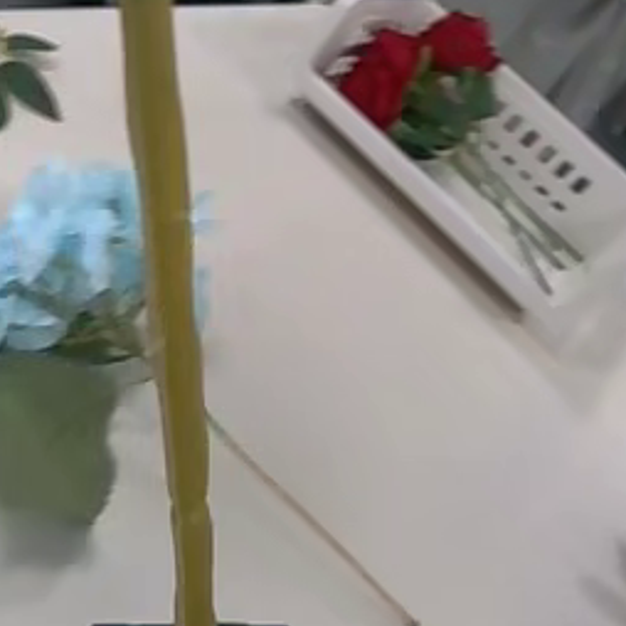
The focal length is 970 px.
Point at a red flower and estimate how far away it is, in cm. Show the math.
Position in the image: (457, 40)
Edges: (431, 60), (490, 34)
Apparent size = √((490 - 431)² + (60 - 34)²) = 64 px
Real size ≈ 6.5 cm
Depth = focal length · real size / apparent size = 970 · 6.5 / 64 = 98.5 cm
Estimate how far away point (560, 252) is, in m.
1.05
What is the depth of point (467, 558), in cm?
58.2
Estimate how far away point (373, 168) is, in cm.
94.8
